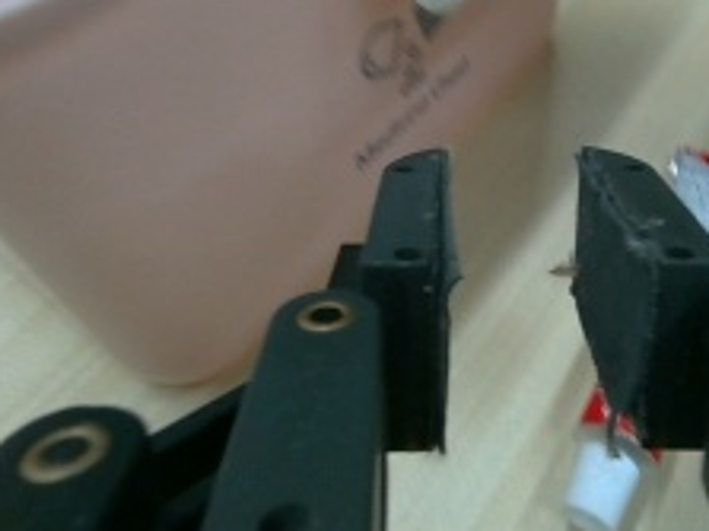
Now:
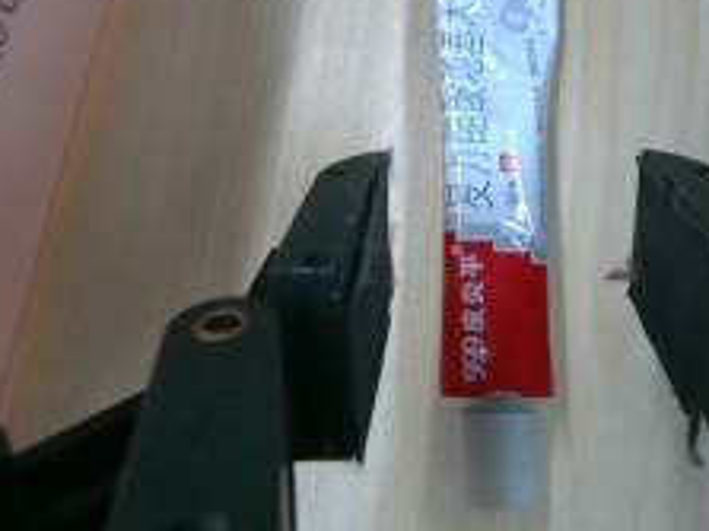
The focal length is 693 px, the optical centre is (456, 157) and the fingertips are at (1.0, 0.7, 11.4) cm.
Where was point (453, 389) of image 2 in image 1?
[590, 418]
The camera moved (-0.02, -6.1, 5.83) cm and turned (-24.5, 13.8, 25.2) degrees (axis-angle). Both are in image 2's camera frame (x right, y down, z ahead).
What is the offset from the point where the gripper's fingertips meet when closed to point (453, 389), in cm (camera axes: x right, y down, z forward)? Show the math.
Same point in image 1: (590, 418)
Lens distortion: small
With the camera's turn undone = (590, 418) rotated by (24.5, -13.8, -25.2) degrees = (450, 76)
Shift in y = 76 - 389 = -313 px
Pixels from centre = 76 - 157 = -81 px
Depth = (focal length * move down - pixels from centre * move ahead) / shift = (693 * (-6.1) - (-81) * 5.83) / (-313) = (-4227.3 - (-472.23)) / (-313) = -3755.07 / (-313) = 12.0 cm
Right of the camera = (x - centre x) * depth / focal length = (453 - 456) * 12.0 / 693 = -0.1 cm
Down from the camera = (y - centre y) * depth / focal length = (389 - 157) * 12.0 / 693 = 4.0 cm
From the fingertips = (right, down, depth) - fingertips = (-0.1, 4.0, 12.0) - (1.0, 0.7, 11.4) = (-1.1, 3.3, 0.6) cm
Between the fingers? no
